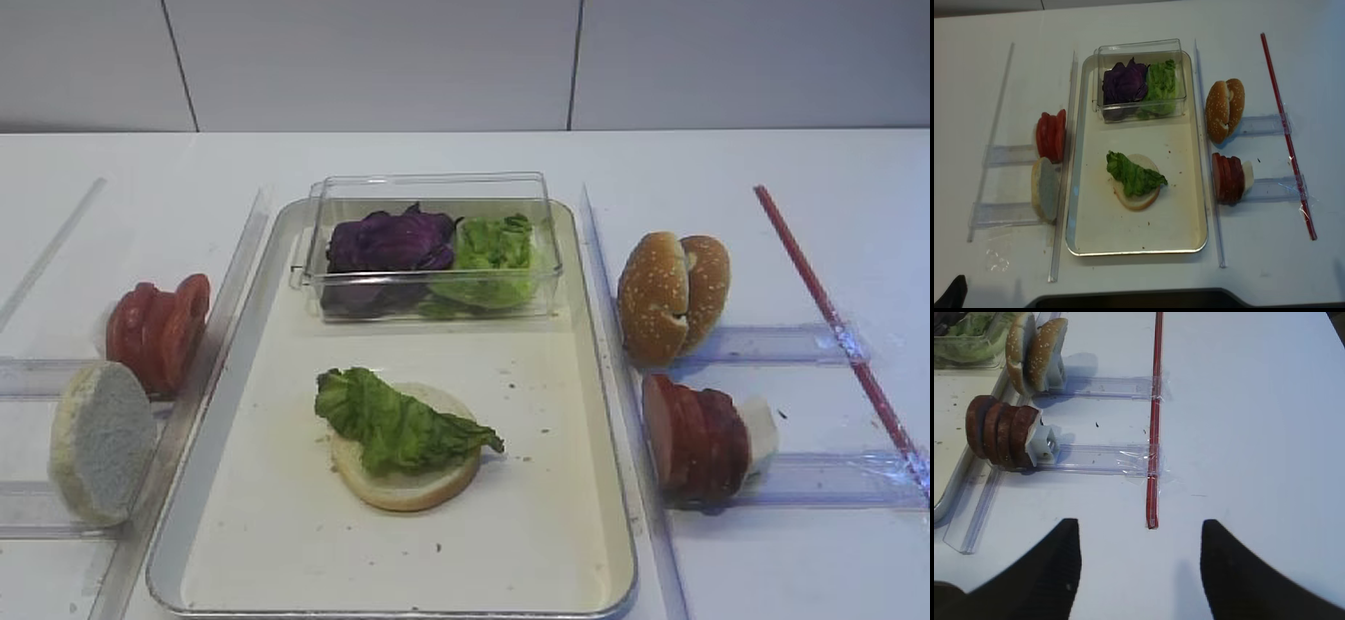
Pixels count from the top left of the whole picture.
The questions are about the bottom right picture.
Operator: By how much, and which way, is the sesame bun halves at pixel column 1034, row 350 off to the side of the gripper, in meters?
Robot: left 0.112 meters
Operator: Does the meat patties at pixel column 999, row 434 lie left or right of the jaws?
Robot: left
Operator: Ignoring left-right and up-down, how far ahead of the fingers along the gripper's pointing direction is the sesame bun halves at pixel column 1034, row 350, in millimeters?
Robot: approximately 254 millimeters
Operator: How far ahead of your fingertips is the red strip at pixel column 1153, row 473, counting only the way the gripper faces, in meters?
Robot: approximately 0.203 meters
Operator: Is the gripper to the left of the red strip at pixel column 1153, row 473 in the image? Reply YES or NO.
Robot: YES
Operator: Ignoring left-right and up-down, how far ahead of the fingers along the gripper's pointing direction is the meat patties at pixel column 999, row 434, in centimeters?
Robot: approximately 18.1 centimeters
